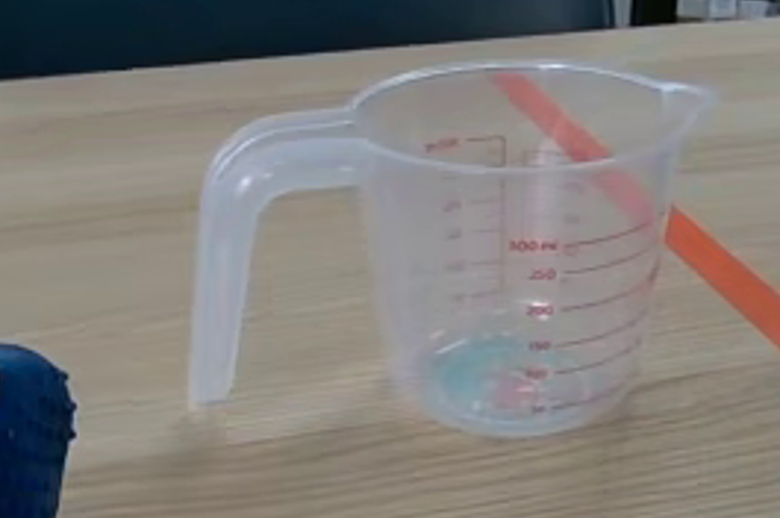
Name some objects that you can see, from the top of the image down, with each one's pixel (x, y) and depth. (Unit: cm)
1. clear plastic measuring cup: [513, 213]; 28.0 cm
2. blue liquid: [478, 381]; 32.1 cm

